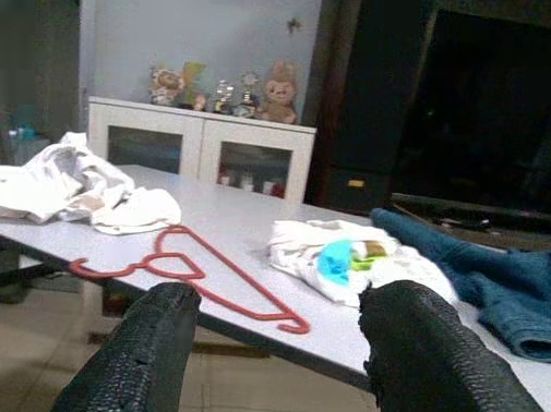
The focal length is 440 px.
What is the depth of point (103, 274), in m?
0.481
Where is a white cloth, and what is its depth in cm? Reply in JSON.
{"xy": [296, 244], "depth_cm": 60.3}
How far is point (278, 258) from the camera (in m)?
0.596
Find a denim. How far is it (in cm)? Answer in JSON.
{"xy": [531, 297], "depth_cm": 56.1}
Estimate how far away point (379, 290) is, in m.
0.098
